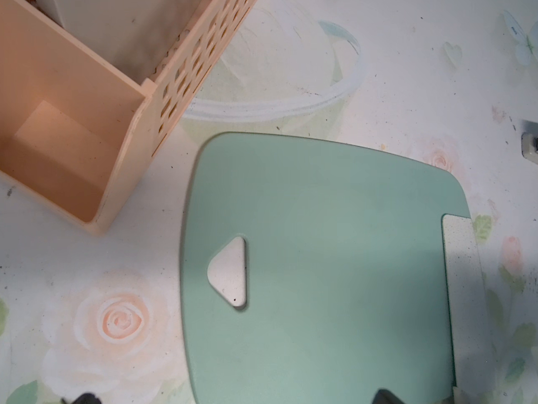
Question: How far forward is the mint-green plastic cutting board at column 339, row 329, measured from the fingertips along where the gripper points? Roughly is fine.
Answer: 13 centimetres

Question: Please say if the mint-green plastic cutting board is on the left or right of the tool.
Answer: right

